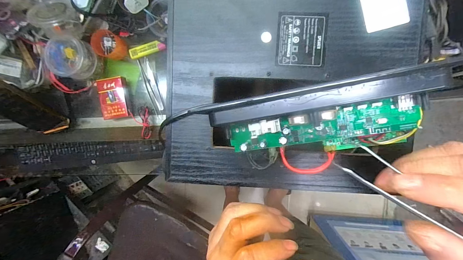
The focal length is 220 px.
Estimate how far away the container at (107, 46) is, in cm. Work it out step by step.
Opposite edges: (90, 45), (127, 45)
Physical size ≈ 7.7 cm
Size in the image = 127 - 90 = 37 px
Distance = focal length · physical size / size in the image = 220 · 7.7 / 37 = 45.8 cm
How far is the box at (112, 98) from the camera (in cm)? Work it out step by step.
Opposite edges: (109, 77), (117, 119)
Physical size ≈ 9.0 cm
Size in the image = √((117 - 109)² + (119 - 77)²) = 43 px
Distance = focal length · physical size / size in the image = 220 · 9.0 / 43 = 46.0 cm
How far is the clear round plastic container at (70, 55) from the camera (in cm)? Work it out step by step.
Opposite edges: (43, 57), (97, 57)
Physical size ≈ 10.8 cm
Size in the image = 97 - 43 = 54 px
Distance = focal length · physical size / size in the image = 220 · 10.8 / 54 = 44.0 cm
